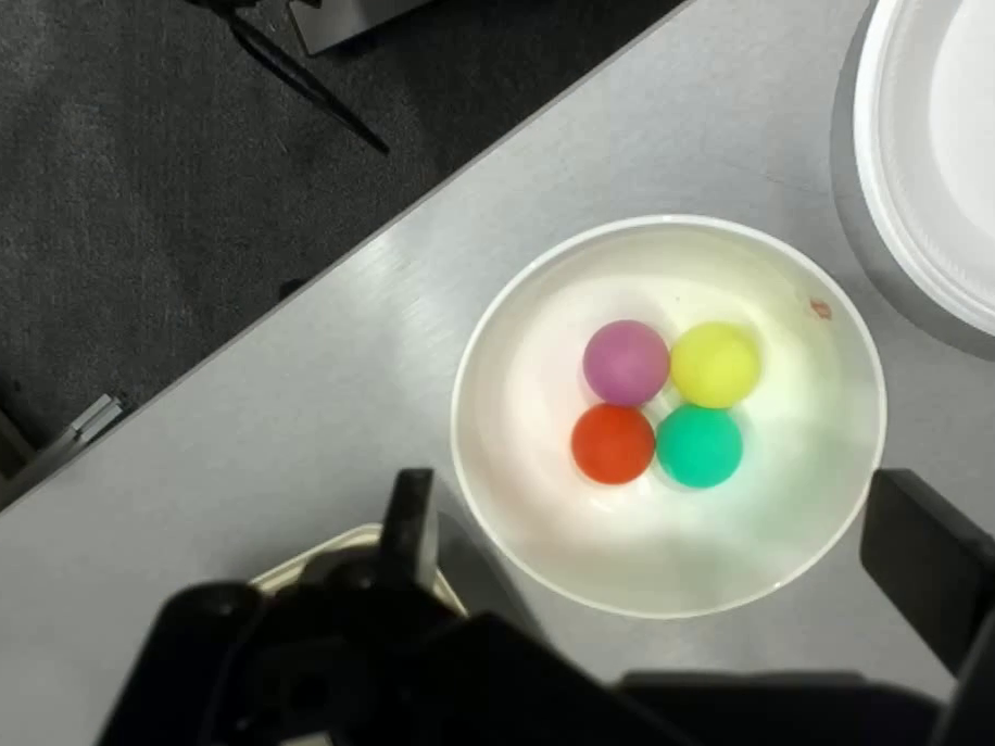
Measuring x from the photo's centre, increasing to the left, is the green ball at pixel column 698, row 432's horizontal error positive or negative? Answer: negative
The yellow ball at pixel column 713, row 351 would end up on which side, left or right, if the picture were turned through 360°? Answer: right
